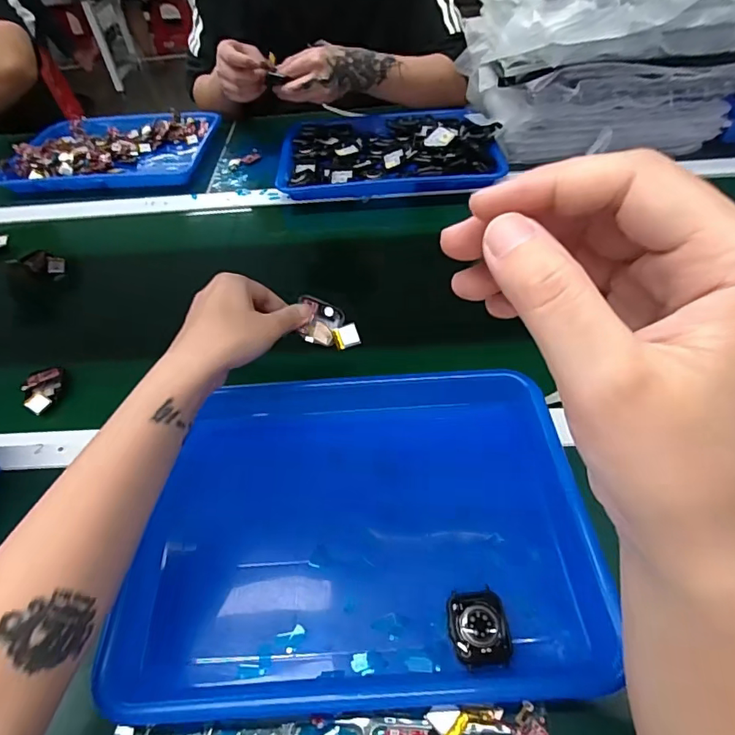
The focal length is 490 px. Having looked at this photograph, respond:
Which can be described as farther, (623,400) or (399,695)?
(399,695)

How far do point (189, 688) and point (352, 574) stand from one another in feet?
0.400

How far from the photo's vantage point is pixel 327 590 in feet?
1.087

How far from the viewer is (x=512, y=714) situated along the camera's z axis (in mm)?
282

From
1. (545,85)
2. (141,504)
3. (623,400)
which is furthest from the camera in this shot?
(545,85)

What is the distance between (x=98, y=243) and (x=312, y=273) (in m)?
0.819

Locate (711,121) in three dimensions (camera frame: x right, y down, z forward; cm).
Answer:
(48.9, -34.9, 72.6)

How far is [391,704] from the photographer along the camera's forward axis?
11.34 inches

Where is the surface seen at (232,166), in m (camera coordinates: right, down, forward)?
(-0.225, -0.330, 0.813)

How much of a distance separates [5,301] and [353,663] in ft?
4.040

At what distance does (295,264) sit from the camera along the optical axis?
82.9 centimetres

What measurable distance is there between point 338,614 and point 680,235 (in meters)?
0.296

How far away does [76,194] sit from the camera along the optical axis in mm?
835

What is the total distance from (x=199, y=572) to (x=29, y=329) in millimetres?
1132

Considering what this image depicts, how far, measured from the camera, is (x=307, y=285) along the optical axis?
84.1cm

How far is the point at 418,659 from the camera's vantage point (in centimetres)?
30.0

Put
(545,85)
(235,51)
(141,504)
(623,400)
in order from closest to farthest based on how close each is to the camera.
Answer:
(623,400) < (141,504) < (545,85) < (235,51)

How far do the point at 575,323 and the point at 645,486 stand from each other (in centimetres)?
4.8

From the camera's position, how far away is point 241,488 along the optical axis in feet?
1.215

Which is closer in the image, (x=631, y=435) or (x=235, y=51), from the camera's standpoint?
(x=631, y=435)

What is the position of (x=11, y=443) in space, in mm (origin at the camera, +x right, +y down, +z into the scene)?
(-320, 69, 425)

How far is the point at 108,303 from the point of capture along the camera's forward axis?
4.565ft

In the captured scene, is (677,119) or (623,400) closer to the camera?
(623,400)
